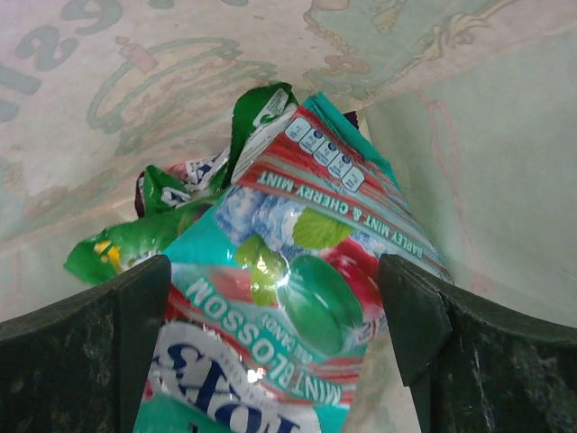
Q1. Quick one: depth of pixel (425,379) (meters)? Roughly is fine.
A1. ~0.10 metres

Q2. From pixel (421,390), how far is pixel (425,318) (meters)? Roughly is fine.
A2. ~0.02 metres

Q3. Quick one: pixel (486,336) nearer the lens than pixel (151,316)? (yes/no)
A3. Yes

Q4. Give me the range from the camera to pixel (417,310). Use meters. Roughly is fine.
A4. ~0.11 metres

Q5. Checking: how far is pixel (421,390) from my camera right now (meters)? Roughly is fine.
A5. ~0.11 metres

Q6. What's the camera depth reading for pixel (425,318) (meters)? Roughly is fine.
A6. ~0.10 metres

Q7. Need depth of pixel (471,341) from the camera. Use meters. Roughly is fine.
A7. ~0.08 metres

